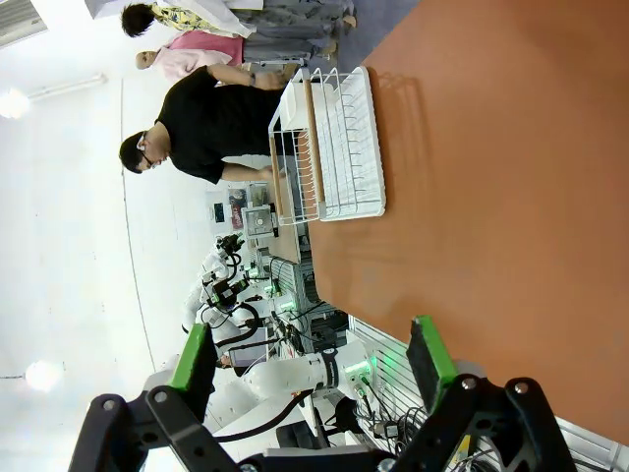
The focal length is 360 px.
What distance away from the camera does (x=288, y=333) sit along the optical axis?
7.724ft

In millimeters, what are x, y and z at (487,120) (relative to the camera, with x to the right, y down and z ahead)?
(231, -164, 418)

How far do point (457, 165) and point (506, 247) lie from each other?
151 mm

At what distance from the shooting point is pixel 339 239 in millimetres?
1088

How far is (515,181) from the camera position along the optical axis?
391 millimetres

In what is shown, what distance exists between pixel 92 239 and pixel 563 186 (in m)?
3.542

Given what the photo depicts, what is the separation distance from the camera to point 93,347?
9.496 ft

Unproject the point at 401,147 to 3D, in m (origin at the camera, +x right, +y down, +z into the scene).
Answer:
(0.166, -0.183, 0.655)

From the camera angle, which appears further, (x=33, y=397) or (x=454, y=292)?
(x=33, y=397)

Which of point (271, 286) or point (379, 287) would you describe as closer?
point (379, 287)

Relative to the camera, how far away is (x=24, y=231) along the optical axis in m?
2.725

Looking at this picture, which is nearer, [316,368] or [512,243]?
[512,243]

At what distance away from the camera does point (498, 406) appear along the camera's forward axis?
0.088 meters

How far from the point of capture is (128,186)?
9.993 feet

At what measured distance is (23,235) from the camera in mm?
2722

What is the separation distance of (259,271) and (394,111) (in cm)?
287.6

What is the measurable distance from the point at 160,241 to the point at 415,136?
9.842 ft
